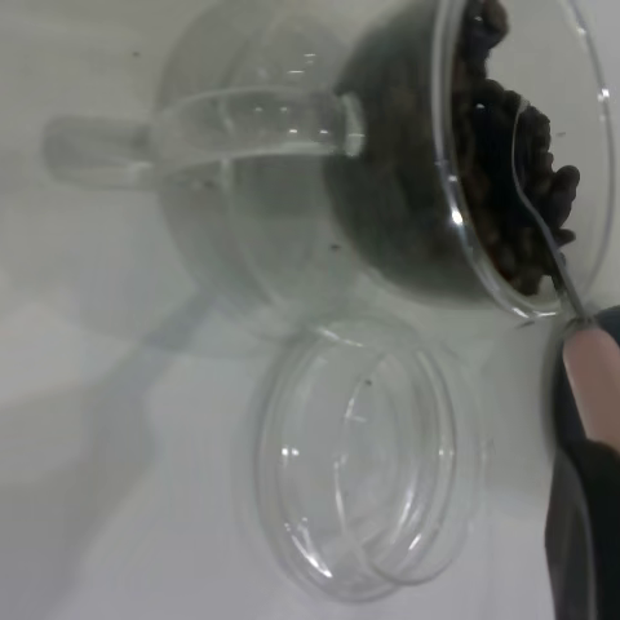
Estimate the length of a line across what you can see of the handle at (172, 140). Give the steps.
True span ≈ 7.3 cm
Edge pixels: (46, 159), (360, 112)
Span in pixels = √((360 − 46)² + (159 − 112)²) = 317 px
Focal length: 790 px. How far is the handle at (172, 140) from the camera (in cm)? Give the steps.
Distance from the camera = focal length × true span / span in pixels = 790 × 7.3 / 317 = 18.2 cm
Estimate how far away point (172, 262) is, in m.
0.204
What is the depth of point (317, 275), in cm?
24.0
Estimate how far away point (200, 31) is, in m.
0.216
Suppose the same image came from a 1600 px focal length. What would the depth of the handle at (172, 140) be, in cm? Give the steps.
Distance from the camera = focal length × true span / span in pixels = 1600 × 7.3 / 317 = 36.8 cm
